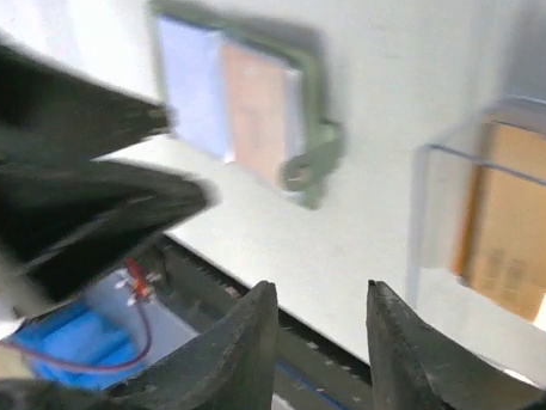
Is it the case that the point at x=425, y=114 lies farther from the camera than the point at x=282, y=59? Reply YES or NO.
NO

the point at x=222, y=279 vs the point at x=343, y=378, which is further away
Use a full sentence.
In this photo, of the point at x=222, y=279 and the point at x=343, y=378, the more distant one is the point at x=222, y=279.

What is the distance between the camera and the point at x=183, y=257? Roughly is fine. Use a full sentence.
Seen from the camera, the point at x=183, y=257 lies at a depth of 0.54 meters.

